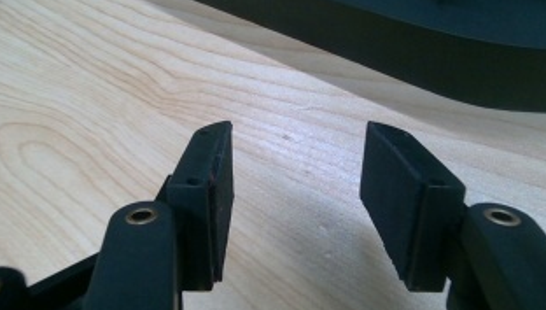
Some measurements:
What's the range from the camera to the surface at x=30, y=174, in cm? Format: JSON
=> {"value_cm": 16.1}
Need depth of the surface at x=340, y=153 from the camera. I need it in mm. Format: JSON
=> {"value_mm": 137}
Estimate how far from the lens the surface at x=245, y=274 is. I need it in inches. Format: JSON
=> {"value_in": 4.8}
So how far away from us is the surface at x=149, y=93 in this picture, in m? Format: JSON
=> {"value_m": 0.170}
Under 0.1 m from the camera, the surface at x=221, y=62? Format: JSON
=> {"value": false}
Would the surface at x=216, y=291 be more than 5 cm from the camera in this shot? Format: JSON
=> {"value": true}
